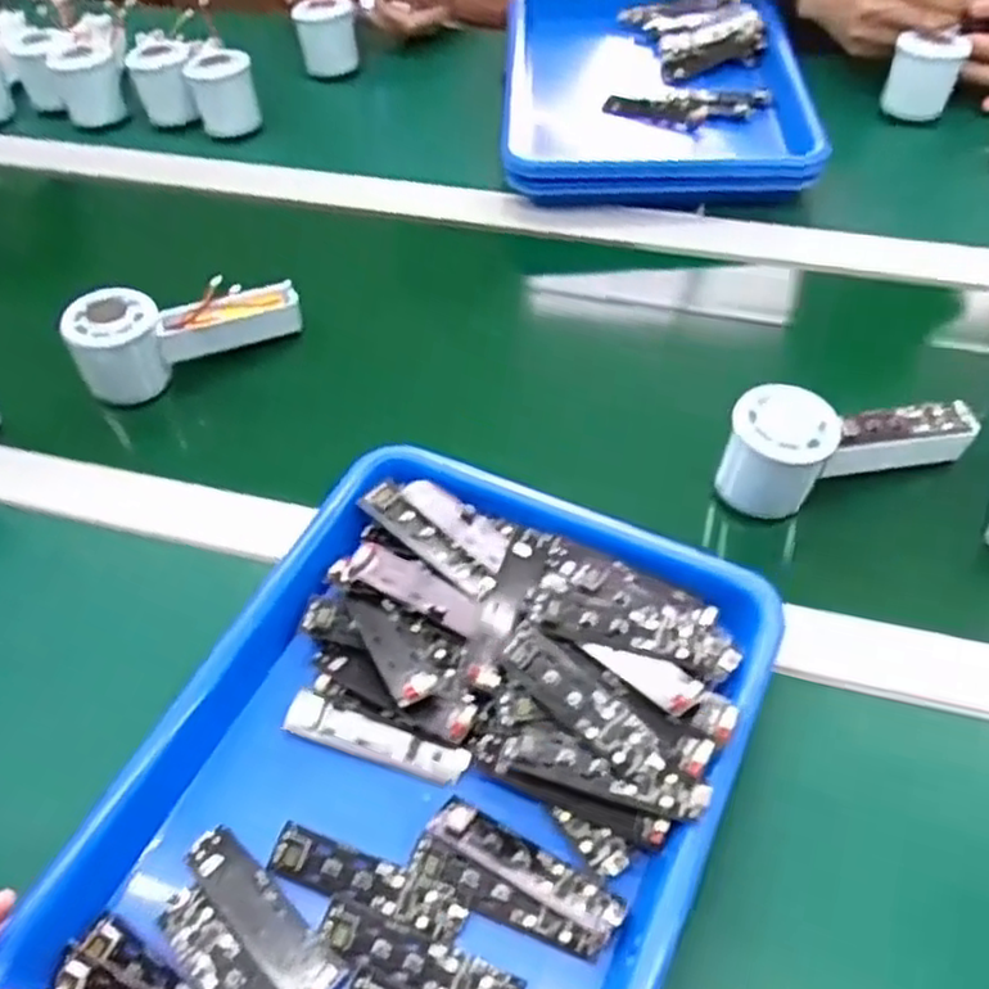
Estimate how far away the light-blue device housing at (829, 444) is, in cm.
51.0
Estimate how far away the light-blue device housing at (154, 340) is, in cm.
60.0
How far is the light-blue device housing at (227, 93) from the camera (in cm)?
80.3
